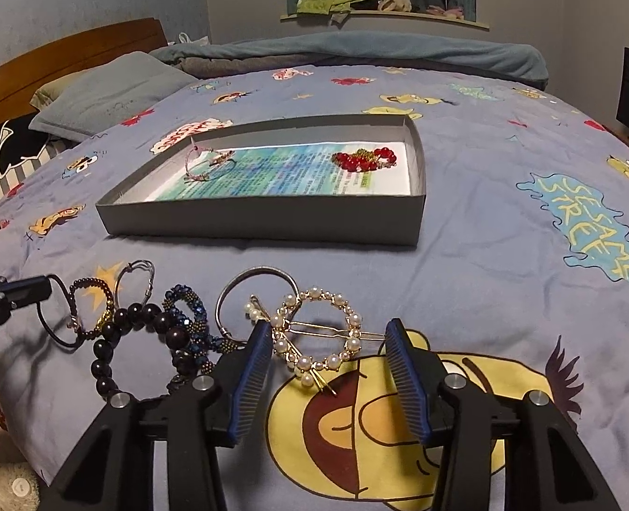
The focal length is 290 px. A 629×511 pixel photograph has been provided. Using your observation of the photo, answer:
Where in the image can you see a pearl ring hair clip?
[318,334]

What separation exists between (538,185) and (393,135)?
0.17 m

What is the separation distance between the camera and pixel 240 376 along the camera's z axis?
7.8 centimetres

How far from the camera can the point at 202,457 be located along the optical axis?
0.05 m

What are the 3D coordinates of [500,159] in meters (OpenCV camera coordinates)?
(0.209, -0.109, 0.266)

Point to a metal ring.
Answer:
(255, 301)

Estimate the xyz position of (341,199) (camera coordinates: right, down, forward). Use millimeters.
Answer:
(15, -32, 162)

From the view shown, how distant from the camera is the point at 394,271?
16.0 centimetres

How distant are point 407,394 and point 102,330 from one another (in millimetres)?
196

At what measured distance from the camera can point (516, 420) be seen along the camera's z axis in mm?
54

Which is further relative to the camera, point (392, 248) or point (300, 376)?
point (392, 248)

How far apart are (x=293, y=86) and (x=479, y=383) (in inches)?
31.88

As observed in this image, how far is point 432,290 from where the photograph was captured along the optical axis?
0.14m

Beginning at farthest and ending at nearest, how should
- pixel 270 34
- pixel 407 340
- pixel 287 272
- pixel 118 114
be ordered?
pixel 270 34 > pixel 118 114 > pixel 287 272 > pixel 407 340

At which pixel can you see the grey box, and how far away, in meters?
(255, 221), 0.188 meters

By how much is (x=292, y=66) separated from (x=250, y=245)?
115.4 cm

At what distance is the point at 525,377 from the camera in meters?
0.10

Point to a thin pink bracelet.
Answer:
(208, 162)

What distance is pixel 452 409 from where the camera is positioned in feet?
0.20

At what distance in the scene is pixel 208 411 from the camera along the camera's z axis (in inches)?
2.54

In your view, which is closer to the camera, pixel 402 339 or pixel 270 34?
pixel 402 339
